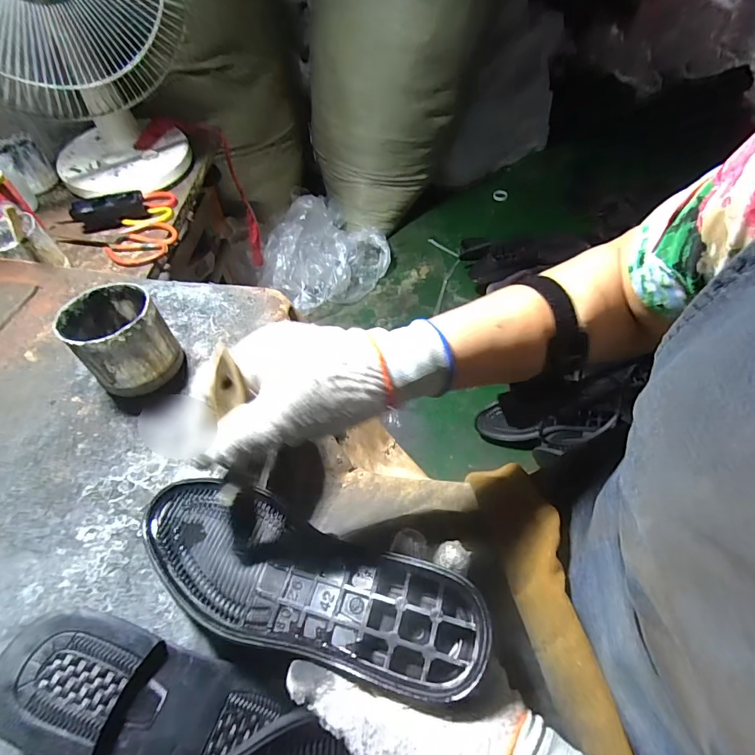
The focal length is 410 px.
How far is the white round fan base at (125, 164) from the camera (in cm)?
82.5
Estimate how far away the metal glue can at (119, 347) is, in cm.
43.5
